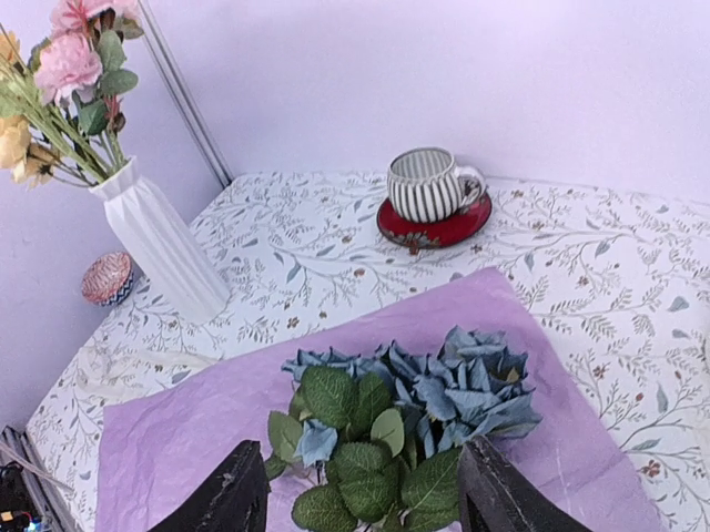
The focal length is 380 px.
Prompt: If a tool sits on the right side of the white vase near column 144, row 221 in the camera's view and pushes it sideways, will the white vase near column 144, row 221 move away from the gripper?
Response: yes

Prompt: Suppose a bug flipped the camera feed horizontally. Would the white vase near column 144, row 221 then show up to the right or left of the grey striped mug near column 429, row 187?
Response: right

